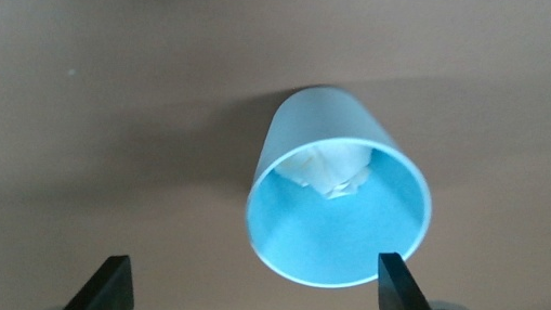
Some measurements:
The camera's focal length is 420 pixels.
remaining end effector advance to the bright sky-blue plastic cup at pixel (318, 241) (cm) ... 4.8
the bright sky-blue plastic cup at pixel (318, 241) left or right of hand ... right
